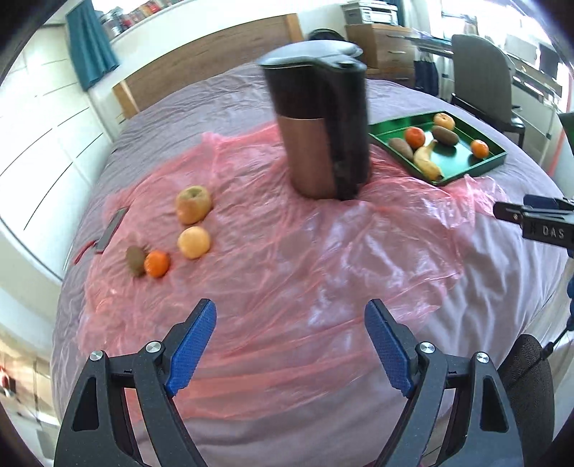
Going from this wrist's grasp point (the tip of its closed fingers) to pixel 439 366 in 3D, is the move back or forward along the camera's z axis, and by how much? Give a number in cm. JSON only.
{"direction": "back", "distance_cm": 7.5}

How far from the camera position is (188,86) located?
1.098 metres

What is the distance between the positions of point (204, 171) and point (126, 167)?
22.24 inches

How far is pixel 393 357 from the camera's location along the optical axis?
7.1cm

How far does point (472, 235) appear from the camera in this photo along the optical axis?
0.215 m

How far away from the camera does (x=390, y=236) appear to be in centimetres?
25.8

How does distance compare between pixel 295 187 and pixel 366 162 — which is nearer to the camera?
pixel 366 162

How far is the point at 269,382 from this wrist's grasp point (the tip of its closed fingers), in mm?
122

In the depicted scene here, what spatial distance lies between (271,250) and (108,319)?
0.333 metres

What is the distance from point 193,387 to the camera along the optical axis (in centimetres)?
19.7

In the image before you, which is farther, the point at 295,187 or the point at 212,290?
the point at 295,187

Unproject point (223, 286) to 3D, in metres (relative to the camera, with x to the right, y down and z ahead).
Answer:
(-0.085, 0.058, 0.279)

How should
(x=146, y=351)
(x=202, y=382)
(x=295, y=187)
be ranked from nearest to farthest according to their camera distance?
(x=146, y=351) < (x=202, y=382) < (x=295, y=187)

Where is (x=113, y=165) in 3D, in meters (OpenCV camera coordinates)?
(-0.875, -0.387, 0.802)

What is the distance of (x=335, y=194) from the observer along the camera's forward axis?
1.085 feet

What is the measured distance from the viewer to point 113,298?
12.18 inches

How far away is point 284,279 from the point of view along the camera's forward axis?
0.867 ft

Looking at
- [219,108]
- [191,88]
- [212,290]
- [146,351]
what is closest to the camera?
[146,351]

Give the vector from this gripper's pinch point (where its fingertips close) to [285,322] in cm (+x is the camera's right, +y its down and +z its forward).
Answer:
(-0.3, 5.2, 10.0)

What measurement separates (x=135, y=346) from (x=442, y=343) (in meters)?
0.399

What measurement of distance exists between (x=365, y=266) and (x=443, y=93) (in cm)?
211.7

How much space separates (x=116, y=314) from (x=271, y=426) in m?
0.321

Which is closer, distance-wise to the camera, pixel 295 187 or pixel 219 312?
pixel 219 312

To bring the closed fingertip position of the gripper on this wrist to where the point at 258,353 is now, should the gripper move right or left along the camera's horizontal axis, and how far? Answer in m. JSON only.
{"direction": "left", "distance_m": 0.031}

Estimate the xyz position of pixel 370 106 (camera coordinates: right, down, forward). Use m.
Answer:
(0.233, -0.381, 0.503)

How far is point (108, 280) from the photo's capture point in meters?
0.337

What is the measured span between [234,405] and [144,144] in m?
1.110
